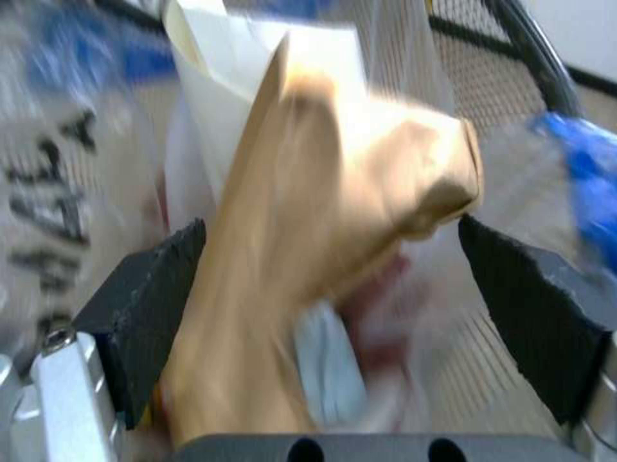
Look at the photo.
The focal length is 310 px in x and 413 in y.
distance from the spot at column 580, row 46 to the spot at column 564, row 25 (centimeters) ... 10.1
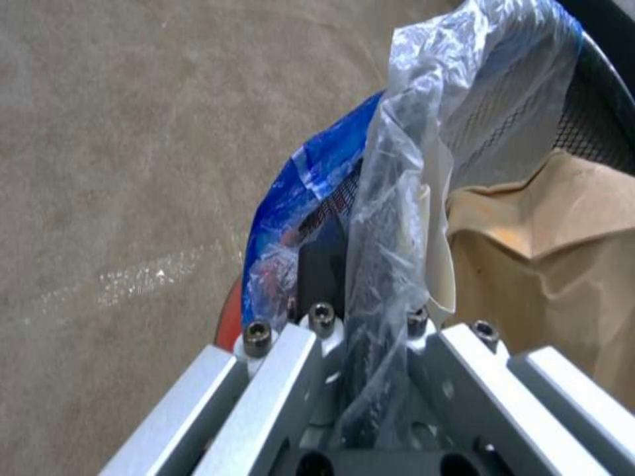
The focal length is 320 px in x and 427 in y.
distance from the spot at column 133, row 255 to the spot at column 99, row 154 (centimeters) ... 17.9
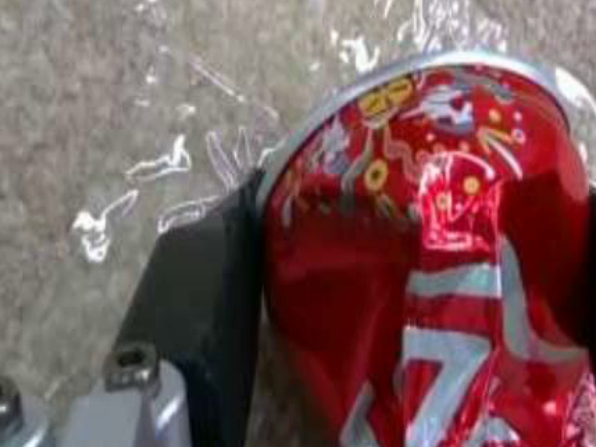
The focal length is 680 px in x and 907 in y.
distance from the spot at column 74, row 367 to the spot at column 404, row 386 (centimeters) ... 6.9
